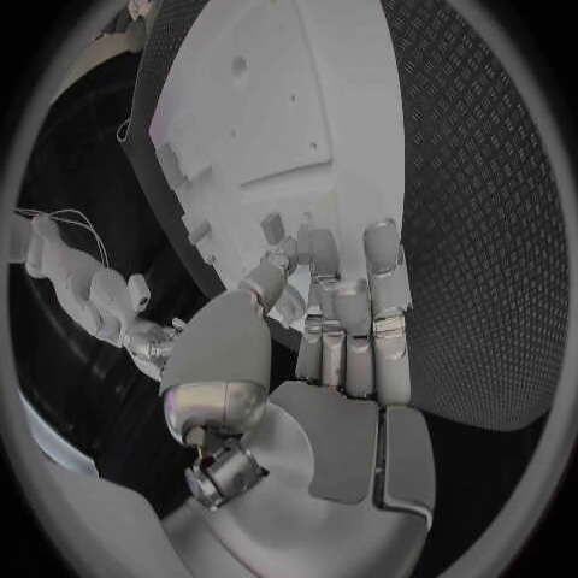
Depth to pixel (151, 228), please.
85.3 centimetres.
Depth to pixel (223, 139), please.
13.3 centimetres.
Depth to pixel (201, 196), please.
22.0 centimetres.
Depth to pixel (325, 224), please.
13.1 centimetres.
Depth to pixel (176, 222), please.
38.1 centimetres.
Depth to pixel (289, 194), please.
13.2 centimetres.
